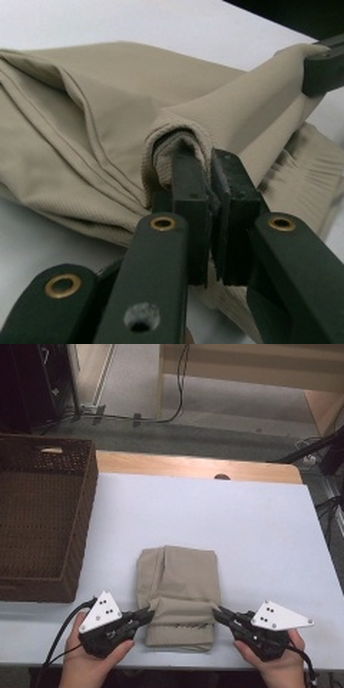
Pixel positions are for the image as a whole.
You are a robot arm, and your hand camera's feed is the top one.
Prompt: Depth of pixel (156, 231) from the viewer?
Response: Estimated at 7.1 centimetres.

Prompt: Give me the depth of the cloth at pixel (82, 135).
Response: The depth is 17.9 centimetres.

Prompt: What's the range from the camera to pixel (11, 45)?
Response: 26.2 centimetres from the camera.

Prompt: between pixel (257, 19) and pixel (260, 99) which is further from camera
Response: Pixel (257, 19) is the farther one.

